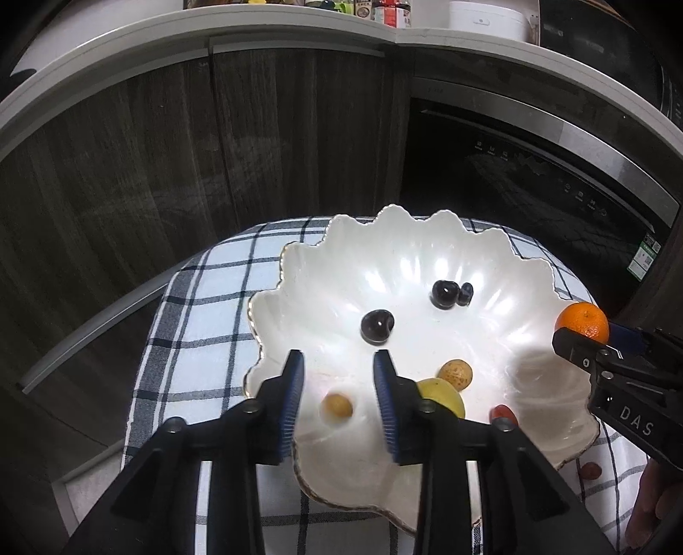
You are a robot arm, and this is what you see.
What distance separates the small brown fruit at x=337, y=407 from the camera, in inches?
6.7 inches
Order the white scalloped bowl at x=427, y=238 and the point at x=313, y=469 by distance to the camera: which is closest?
the point at x=313, y=469
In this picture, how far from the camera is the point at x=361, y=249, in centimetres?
25.5 centimetres
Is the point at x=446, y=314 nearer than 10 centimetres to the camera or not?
no
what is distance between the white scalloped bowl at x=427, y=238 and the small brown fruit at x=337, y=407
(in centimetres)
19.3 centimetres
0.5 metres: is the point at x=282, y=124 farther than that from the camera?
no
